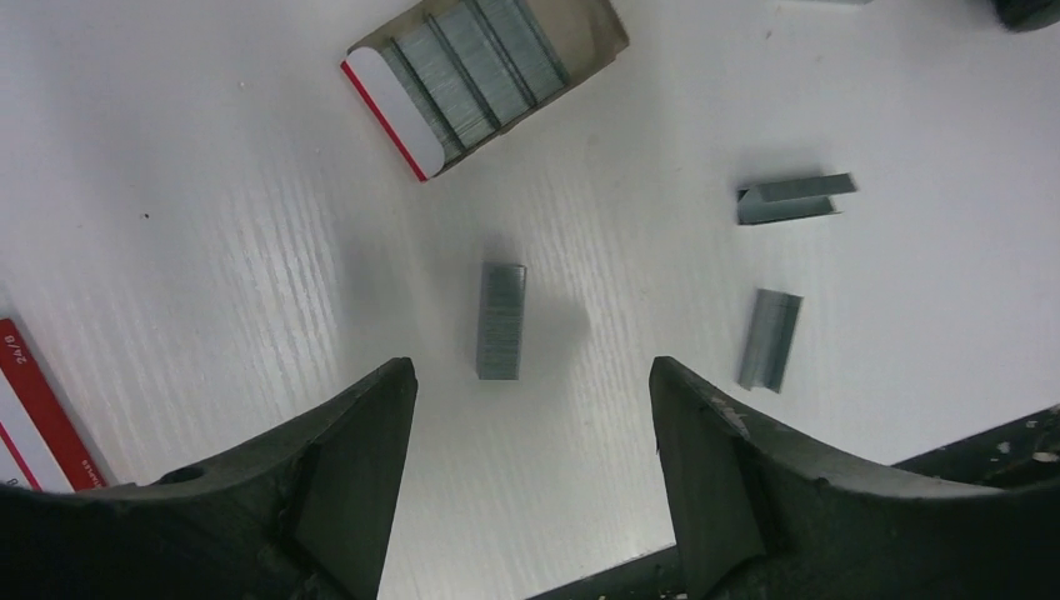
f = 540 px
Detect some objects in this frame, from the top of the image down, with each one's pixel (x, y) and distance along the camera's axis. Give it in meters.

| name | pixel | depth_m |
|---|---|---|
| metal staple strip | [493, 38] | 0.156 |
| red and white box | [40, 449] | 0.143 |
| black object | [1015, 454] | 0.249 |

